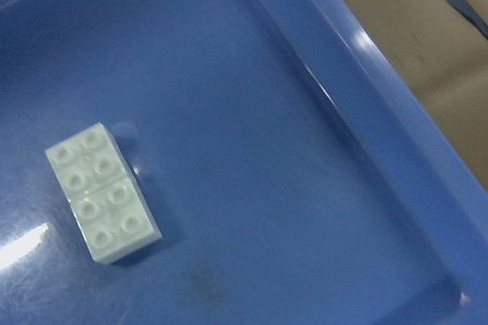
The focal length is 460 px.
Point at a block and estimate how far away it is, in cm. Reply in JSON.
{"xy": [95, 177], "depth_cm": 22.8}
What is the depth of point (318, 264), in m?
0.23
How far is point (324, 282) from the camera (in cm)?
23.2
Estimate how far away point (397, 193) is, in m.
0.24
